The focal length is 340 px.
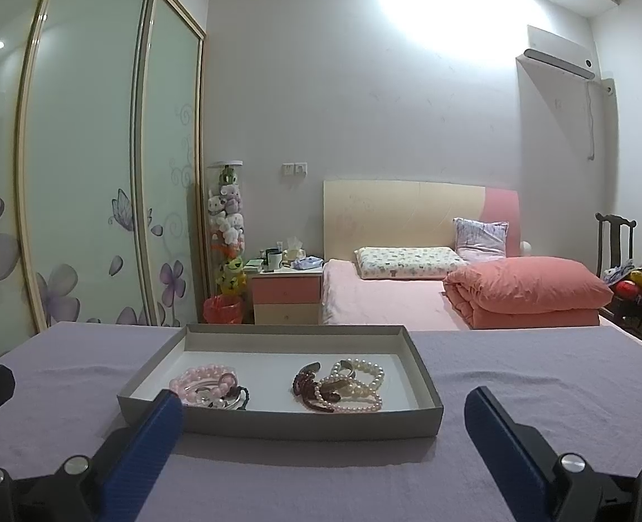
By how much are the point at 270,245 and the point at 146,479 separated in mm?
2361

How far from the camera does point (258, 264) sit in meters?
2.219

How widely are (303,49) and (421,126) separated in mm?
1010

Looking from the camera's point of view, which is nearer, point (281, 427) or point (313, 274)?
point (281, 427)

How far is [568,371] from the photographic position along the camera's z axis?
0.366 m

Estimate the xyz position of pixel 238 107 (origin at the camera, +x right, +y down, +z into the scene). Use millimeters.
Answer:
(-586, -1110, 2235)

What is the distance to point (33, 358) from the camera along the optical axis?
0.401 m

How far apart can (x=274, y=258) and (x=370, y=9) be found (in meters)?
2.028

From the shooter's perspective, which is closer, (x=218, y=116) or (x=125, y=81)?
(x=125, y=81)

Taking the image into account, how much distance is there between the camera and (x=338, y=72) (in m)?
2.180

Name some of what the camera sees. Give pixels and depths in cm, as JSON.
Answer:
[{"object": "matt lilac cloth", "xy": [326, 520], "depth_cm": 19.3}, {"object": "shallow grey cardboard tray", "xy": [281, 424], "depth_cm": 27.6}]

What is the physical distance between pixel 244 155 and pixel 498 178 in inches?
73.07

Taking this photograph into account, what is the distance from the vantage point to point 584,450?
21.9 centimetres

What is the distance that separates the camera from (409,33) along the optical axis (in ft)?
6.878

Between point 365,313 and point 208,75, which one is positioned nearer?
point 365,313

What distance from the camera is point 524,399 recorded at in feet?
1.058

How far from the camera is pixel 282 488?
22.5 cm

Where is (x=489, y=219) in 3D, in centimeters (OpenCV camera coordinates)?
(120.6, -32.4, 225.6)
